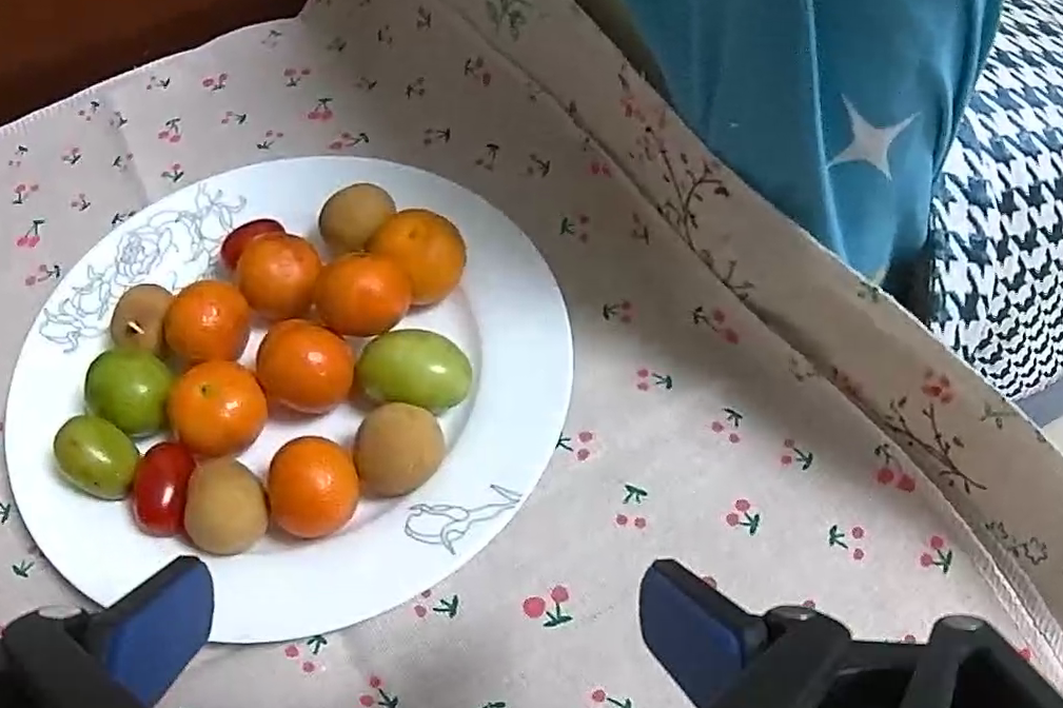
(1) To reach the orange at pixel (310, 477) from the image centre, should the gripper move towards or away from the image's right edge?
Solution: Away from.
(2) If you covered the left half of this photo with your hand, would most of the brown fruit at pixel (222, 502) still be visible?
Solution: No.
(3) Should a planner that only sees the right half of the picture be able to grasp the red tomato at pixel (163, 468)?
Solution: No.
